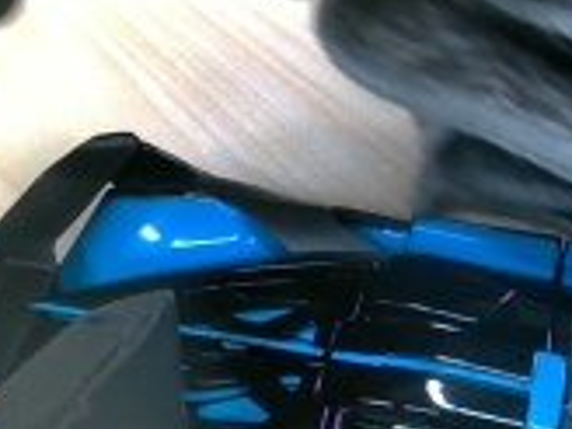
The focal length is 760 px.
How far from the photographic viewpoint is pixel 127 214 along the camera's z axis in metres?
0.128

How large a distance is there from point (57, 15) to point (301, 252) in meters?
0.131

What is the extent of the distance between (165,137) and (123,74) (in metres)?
0.026

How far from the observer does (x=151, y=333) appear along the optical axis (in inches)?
3.16

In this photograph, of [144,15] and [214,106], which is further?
[144,15]

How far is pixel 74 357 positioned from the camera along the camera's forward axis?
74mm

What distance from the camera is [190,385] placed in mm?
108

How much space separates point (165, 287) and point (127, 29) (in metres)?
0.107

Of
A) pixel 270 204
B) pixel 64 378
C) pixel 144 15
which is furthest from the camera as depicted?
pixel 144 15

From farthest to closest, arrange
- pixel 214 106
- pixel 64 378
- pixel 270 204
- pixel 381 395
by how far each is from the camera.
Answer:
pixel 214 106 > pixel 270 204 > pixel 381 395 > pixel 64 378

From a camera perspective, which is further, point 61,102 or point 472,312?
point 61,102

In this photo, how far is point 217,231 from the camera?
12.4 cm

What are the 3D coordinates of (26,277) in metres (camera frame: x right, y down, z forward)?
(-0.039, 0.010, 0.124)

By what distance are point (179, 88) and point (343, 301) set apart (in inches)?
3.95

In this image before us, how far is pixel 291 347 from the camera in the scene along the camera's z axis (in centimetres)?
10.3

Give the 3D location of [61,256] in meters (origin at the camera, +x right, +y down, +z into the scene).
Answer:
(-0.034, 0.007, 0.126)

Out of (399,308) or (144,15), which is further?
(144,15)

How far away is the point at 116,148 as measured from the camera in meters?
0.132

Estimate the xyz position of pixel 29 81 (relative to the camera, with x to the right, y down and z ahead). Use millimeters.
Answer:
(-62, -32, 204)

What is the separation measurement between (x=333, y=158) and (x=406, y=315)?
2.80 inches

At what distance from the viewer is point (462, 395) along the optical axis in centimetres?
9.2

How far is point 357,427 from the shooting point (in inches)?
3.70
